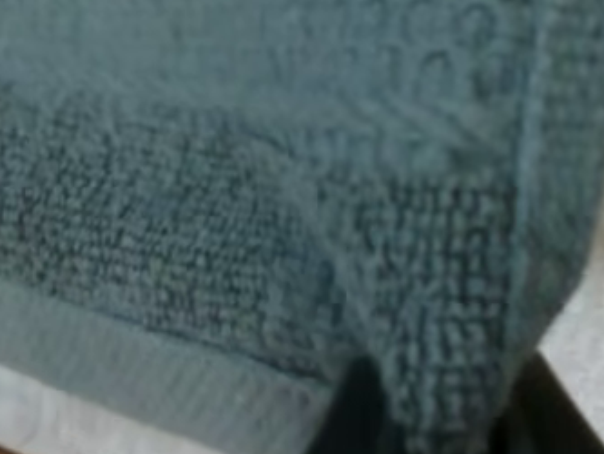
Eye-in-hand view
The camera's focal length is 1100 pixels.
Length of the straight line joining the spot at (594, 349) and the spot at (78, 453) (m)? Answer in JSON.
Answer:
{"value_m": 0.149}
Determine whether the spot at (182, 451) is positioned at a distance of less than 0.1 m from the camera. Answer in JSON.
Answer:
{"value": false}
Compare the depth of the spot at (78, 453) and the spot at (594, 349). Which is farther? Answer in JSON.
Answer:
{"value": "spot at (78, 453)"}
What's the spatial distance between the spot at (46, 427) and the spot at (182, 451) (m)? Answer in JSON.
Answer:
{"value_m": 0.049}
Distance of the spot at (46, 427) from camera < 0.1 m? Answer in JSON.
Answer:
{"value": false}
